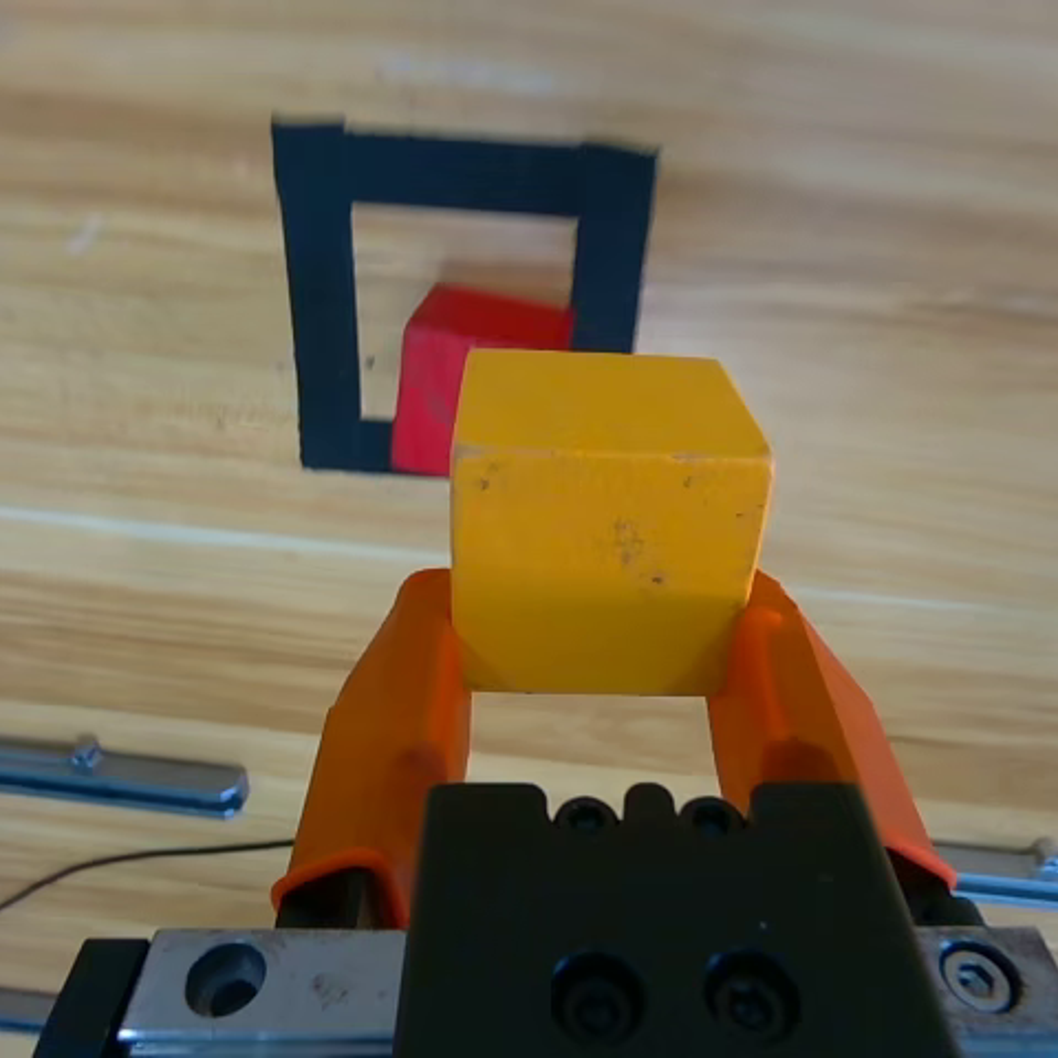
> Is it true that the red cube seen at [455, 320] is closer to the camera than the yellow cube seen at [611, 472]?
No
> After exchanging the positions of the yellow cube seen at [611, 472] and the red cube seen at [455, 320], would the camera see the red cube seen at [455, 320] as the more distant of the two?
No
